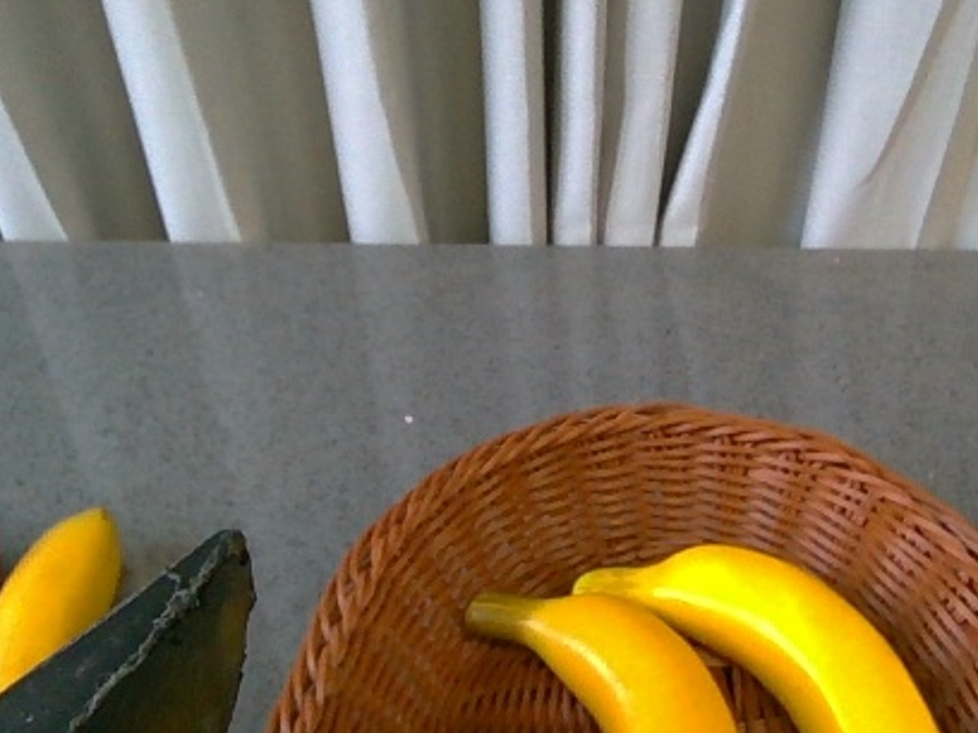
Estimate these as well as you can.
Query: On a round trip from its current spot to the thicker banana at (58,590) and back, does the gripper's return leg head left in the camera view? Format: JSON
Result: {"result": "no"}
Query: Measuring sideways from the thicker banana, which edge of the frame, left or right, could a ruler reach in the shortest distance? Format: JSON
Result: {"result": "left"}
